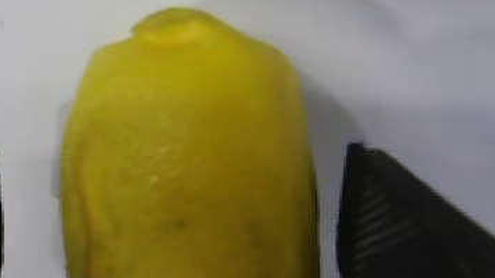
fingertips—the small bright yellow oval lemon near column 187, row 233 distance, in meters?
0.026

